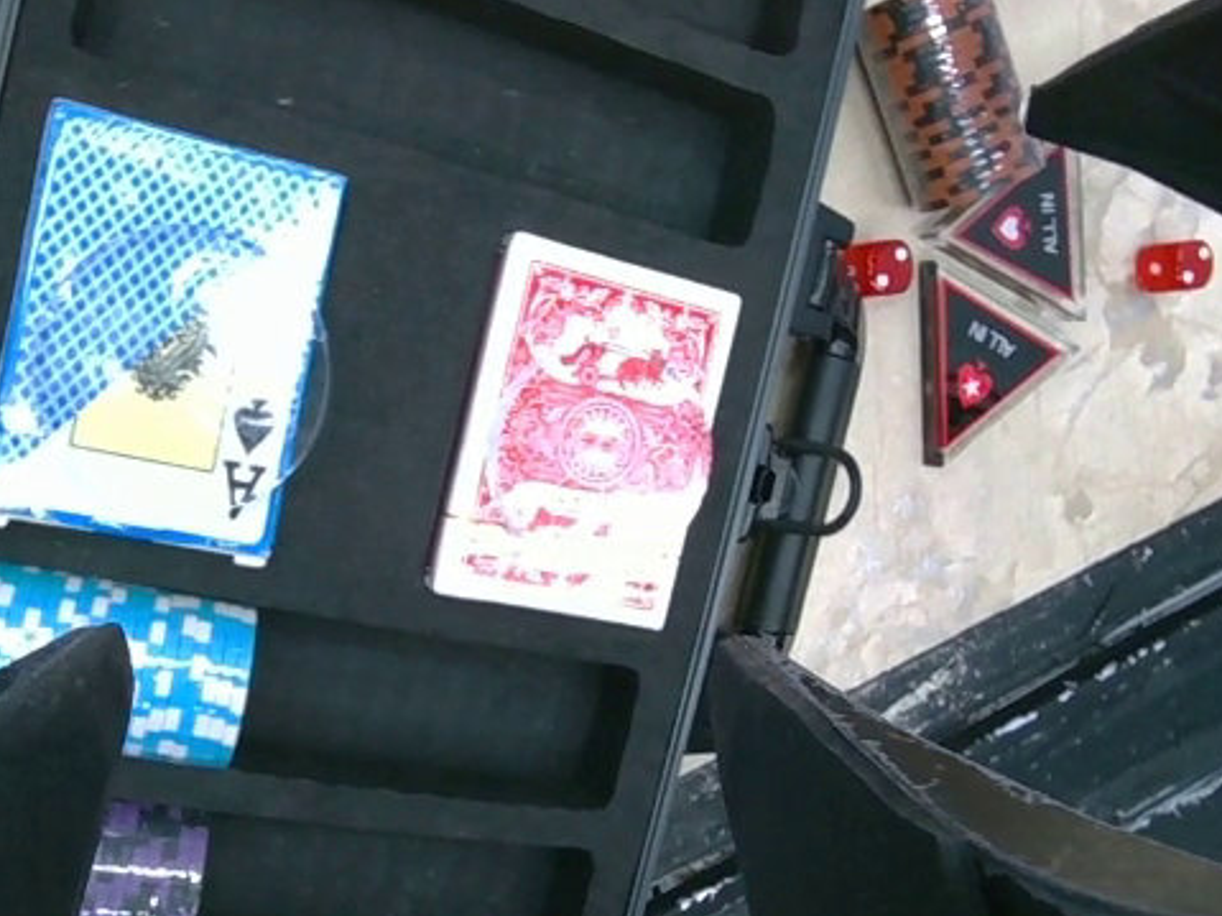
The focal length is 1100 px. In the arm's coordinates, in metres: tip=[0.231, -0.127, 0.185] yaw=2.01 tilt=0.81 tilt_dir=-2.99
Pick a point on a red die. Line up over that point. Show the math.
Red die: pixel (1177, 266)
Where the gripper would land: (297, 537)
Offset right in the image ~ 0.317 m
Offset up in the image ~ 0.082 m
Image right, in the arm's axes = (cos(yaw), sin(yaw)) = (cos(2.01), sin(2.01)) = (-0.425, 0.905)
Image up, in the arm's axes = (-sin(yaw), cos(yaw)) = (-0.905, -0.425)
Move = offset right * image right + offset up * image up = 0.317 * (-0.425, 0.905) + 0.082 * (-0.905, -0.425) = (-0.209, 0.252) m
Target = tip + move = (0.231, -0.127) + (-0.209, 0.252) = (0.022, 0.125) m
Length of the move = sqrt((-0.209)**2 + 0.252**2) = 0.327 m
Lined up to begin with (within 0.02 m)? 0.327 >= 0.02, so no
